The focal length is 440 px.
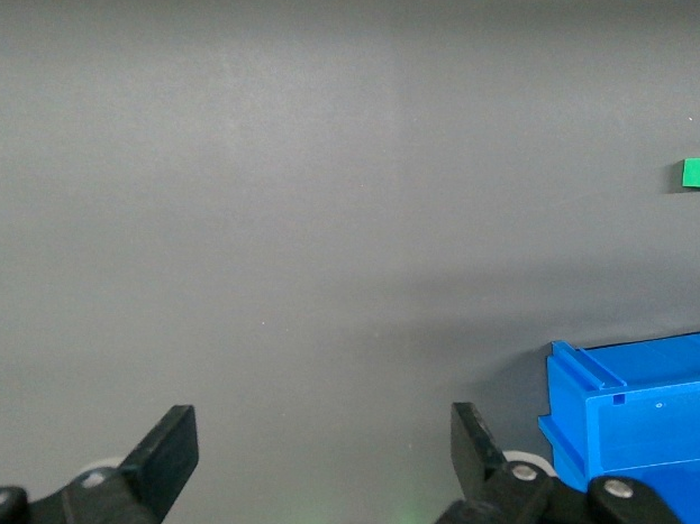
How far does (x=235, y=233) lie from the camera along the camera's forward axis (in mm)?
583

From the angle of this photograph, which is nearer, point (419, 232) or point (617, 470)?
point (419, 232)

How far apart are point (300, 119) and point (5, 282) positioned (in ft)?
1.534

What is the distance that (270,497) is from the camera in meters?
0.665

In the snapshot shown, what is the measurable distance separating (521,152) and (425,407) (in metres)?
0.378

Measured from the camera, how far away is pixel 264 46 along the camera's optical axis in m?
0.535

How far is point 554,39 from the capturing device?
0.529 m

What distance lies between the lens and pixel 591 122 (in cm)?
54.8

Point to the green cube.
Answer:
(696, 172)

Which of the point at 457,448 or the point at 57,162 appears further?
the point at 57,162

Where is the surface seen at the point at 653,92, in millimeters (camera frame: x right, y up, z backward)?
(378, 212, -539)

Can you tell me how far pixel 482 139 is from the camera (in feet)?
1.816

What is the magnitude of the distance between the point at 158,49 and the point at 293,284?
1.108ft

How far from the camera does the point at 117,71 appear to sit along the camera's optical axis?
0.543 m

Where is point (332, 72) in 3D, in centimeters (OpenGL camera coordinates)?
(-2.2, 23.5, -54.0)

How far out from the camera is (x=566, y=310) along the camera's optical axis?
1.959 feet

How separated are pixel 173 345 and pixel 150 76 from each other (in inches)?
14.05

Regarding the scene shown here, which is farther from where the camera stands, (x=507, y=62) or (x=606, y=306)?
(x=606, y=306)
